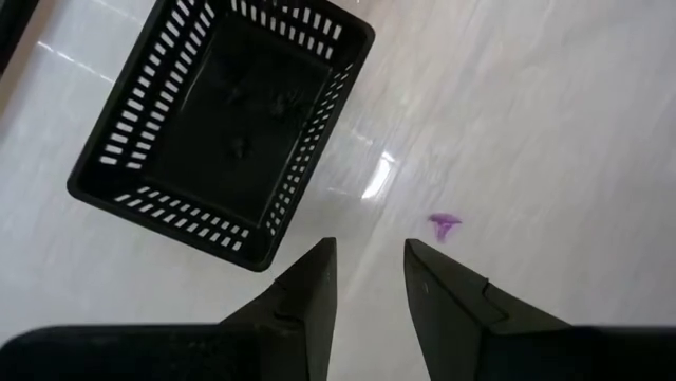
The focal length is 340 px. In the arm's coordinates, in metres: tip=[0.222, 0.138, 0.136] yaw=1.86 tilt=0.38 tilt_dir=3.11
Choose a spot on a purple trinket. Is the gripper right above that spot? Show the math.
Purple trinket: at (446, 223)
Spot straight below the gripper: (331, 221)
Error right in the image ~ 0.089 m
Error up in the image ~ -0.003 m
Image right, in the arm's axes = (cos(yaw), sin(yaw)) = (cos(1.86), sin(1.86)) = (-0.285, 0.958)
Image up, in the arm's axes = (-sin(yaw), cos(yaw)) = (-0.958, -0.285)
Move = error right * image right + error up * image up = 0.089 * (-0.285, 0.958) + (-0.003) * (-0.958, -0.285) = (-0.022, 0.086) m
New position = tip + move = (0.222, 0.138) + (-0.022, 0.086) = (0.200, 0.224) m
Length of the move = sqrt((-0.022)**2 + 0.086**2) = 0.089 m
Lined up (within 0.02 m)? 0.089 >= 0.02, so no
